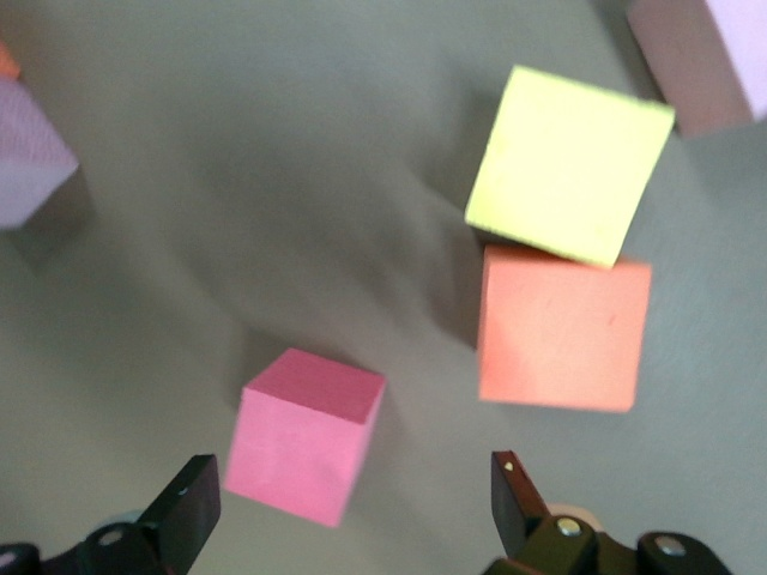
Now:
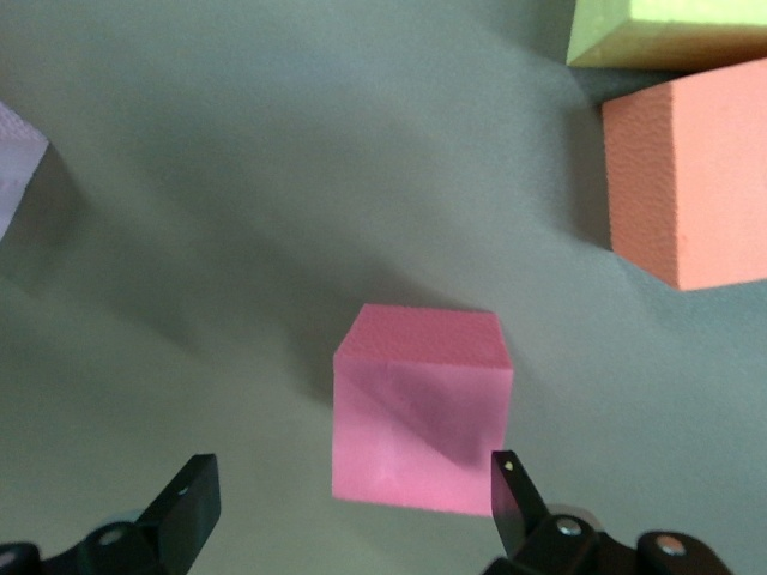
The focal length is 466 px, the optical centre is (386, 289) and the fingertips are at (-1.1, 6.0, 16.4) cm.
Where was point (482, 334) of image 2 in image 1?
[362, 393]
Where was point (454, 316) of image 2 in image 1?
[352, 373]
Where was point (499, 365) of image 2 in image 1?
[357, 421]
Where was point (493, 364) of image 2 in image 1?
[353, 419]
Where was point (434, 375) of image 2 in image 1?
[310, 417]
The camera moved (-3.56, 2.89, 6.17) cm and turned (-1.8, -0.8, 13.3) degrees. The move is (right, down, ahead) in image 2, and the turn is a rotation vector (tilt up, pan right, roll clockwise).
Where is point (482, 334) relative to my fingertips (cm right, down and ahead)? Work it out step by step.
In image 1: (362, 393)
Lens distortion: small
Corrected for the turn = (362, 393) rotated by (1.8, 0.8, -13.3) degrees = (391, 380)
Parallax in x = 391 − 482 = -91 px
Pixels from centre = 391 − 386 = 5 px
Depth = (focal length × move right − pixels from centre × move ahead) / parallax = (466 × (-3.56) − 5 × 6.17) / (-91) = (-1658.96 − 30.85) / (-91) = -1689.81 / (-91) = 18.6 cm
Right of the camera = (x − centre x) × depth / focal length = (482 − 386) × 18.6 / 466 = 3.8 cm
Down from the camera = (y − centre y) × depth / focal length = (334 − 289) × 18.6 / 466 = 1.8 cm
From the fingertips = (right, down, depth) − fingertips = (3.8, 1.8, 18.6) − (-1.1, 6.0, 16.4) = (4.9, -4.2, 2.2) cm
Would the fingertips close on that exact spot? no
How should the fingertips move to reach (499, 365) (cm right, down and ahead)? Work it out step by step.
In image 1: (357, 421)
Lens distortion: small
Corrected for the turn = (357, 421) rotated by (1.8, 0.8, -13.3) degrees = (393, 408)
Parallax in x = 393 − 499 = -106 px
Pixels from centre = 393 − 386 = 7 px
Depth = (focal length × move right − pixels from centre × move ahead) / parallax = (466 × (-3.56) − 7 × 6.17) / (-106) = (-1658.96 − 43.19) / (-106) = -1702.15 / (-106) = 16.1 cm
Right of the camera = (x − centre x) × depth / focal length = (499 − 386) × 16.1 / 466 = 3.9 cm
Down from the camera = (y − centre y) × depth / focal length = (365 − 289) × 16.1 / 466 = 2.6 cm
From the fingertips = (right, down, depth) − fingertips = (3.9, 2.6, 16.1) − (-1.1, 6.0, 16.4) = (5.0, -3.4, -0.3) cm
Would the fingertips close on that exact spot? no
